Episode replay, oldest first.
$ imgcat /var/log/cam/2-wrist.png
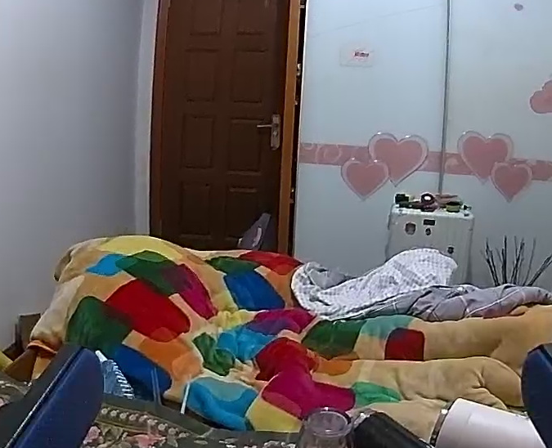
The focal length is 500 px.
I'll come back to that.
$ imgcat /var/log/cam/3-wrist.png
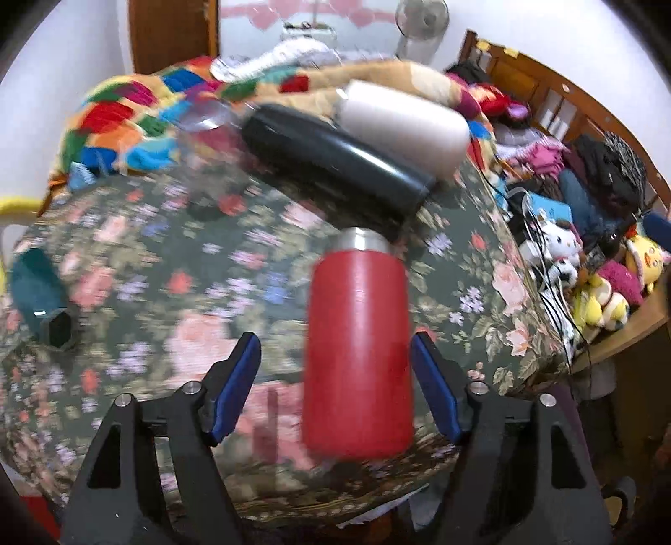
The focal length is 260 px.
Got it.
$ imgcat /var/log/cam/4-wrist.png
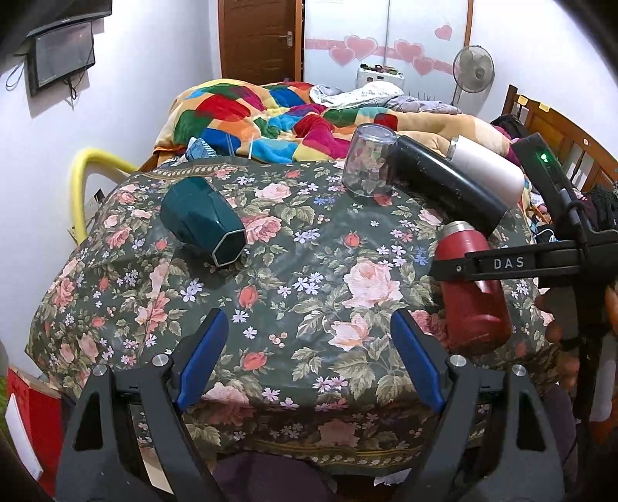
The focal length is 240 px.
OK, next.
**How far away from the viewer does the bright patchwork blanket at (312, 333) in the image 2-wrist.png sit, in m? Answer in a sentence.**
The bright patchwork blanket at (312, 333) in the image 2-wrist.png lies at roughly 1.09 m from the camera.

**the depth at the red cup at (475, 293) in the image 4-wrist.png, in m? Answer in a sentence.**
Looking through the camera, the red cup at (475, 293) in the image 4-wrist.png is about 0.15 m away.

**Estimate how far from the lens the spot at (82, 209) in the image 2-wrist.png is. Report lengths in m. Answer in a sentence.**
The camera is separated from the spot at (82, 209) in the image 2-wrist.png by 2.47 m.

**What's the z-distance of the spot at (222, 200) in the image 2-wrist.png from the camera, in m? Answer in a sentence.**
The camera is separated from the spot at (222, 200) in the image 2-wrist.png by 3.16 m.

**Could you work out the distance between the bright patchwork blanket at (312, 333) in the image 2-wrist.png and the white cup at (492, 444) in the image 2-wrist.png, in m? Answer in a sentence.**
The distance separating the bright patchwork blanket at (312, 333) in the image 2-wrist.png and the white cup at (492, 444) in the image 2-wrist.png is roughly 0.63 m.

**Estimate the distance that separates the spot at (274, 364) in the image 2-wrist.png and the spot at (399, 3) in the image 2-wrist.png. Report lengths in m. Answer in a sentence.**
The estimated distance from the spot at (399, 3) in the image 2-wrist.png to the spot at (274, 364) in the image 2-wrist.png is 1.97 m.

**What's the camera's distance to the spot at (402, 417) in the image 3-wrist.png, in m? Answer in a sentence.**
Along the camera's viewing axis, the spot at (402, 417) in the image 3-wrist.png is 0.11 m out.

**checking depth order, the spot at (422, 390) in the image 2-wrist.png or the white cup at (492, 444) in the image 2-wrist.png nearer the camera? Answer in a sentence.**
In the depth comparison of the spot at (422, 390) in the image 2-wrist.png and the white cup at (492, 444) in the image 2-wrist.png, the closer one is the white cup at (492, 444) in the image 2-wrist.png.

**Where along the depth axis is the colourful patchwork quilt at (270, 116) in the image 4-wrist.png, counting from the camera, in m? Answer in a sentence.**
Seen from the camera, the colourful patchwork quilt at (270, 116) in the image 4-wrist.png lies at a depth of 0.78 m.

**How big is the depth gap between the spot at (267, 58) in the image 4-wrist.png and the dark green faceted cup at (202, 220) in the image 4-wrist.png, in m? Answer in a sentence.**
With the dark green faceted cup at (202, 220) in the image 4-wrist.png set to zero depth, the spot at (267, 58) in the image 4-wrist.png sits at 1.78 m.

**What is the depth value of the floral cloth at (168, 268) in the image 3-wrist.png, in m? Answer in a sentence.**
The floral cloth at (168, 268) in the image 3-wrist.png sits 0.18 m from the camera.

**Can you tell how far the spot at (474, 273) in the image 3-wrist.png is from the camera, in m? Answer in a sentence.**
The camera depth at the spot at (474, 273) in the image 3-wrist.png is 0.22 m.

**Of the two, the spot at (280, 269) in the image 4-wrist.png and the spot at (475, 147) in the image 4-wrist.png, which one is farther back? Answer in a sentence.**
Of the spot at (280, 269) in the image 4-wrist.png and the spot at (475, 147) in the image 4-wrist.png, the one with the larger depth is the spot at (475, 147) in the image 4-wrist.png.

